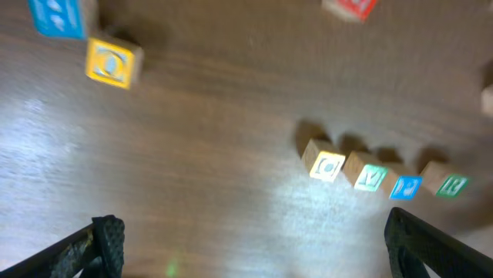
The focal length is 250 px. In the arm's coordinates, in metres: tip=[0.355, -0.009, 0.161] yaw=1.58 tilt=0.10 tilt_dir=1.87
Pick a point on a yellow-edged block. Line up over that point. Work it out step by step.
Yellow-edged block: pixel (322, 158)
Spot straight below the gripper: (229, 101)
Offset right in the image ≈ 0.093 m
Offset up in the image ≈ -0.052 m
Image right, in the arm's axes = (cos(yaw), sin(yaw)) = (cos(1.58), sin(1.58)) = (-0.009, 1.000)
Image up, in the arm's axes = (-sin(yaw), cos(yaw)) = (-1.000, -0.009)
Move = offset right × image right + offset up × image up = 0.093 × (-0.009, 1.000) + (-0.052) × (-1.000, -0.009) = (0.051, 0.093) m
Goal = tip + move = (0.355, -0.009) + (0.051, 0.093) = (0.406, 0.084) m
Distance to move = √(0.051² + 0.093²) = 0.106 m
Already lined up (within 0.02 m)? 0.106 ≥ 0.02, so no
